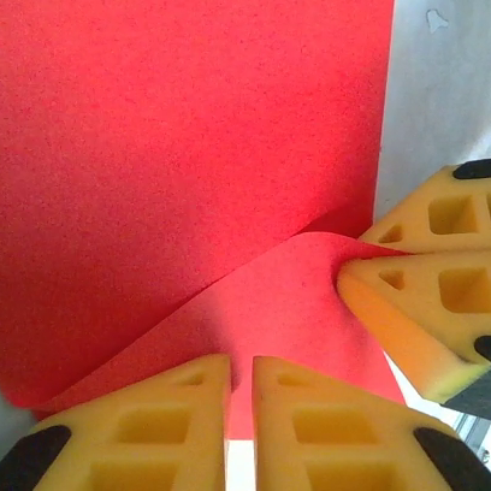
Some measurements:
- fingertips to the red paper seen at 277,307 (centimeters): 1.8
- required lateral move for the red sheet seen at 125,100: left
